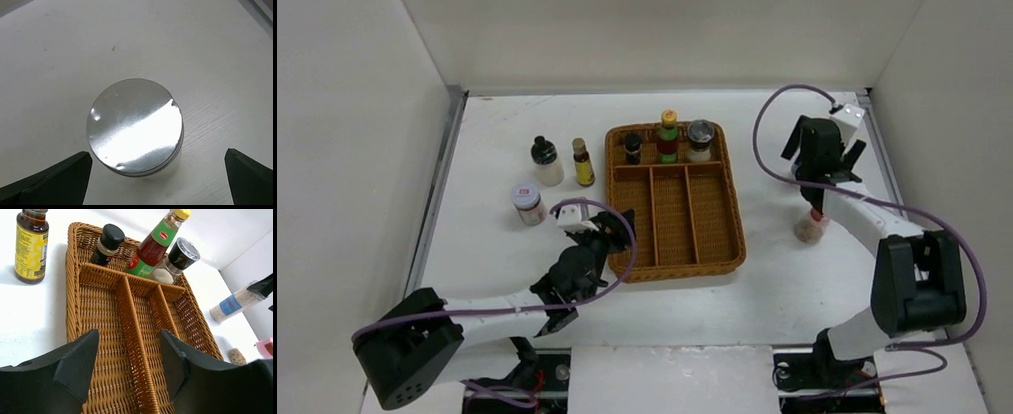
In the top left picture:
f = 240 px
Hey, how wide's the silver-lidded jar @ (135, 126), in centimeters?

Probably around 5.6 centimeters.

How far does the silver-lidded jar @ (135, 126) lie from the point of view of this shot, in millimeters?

The depth is 136 millimeters.

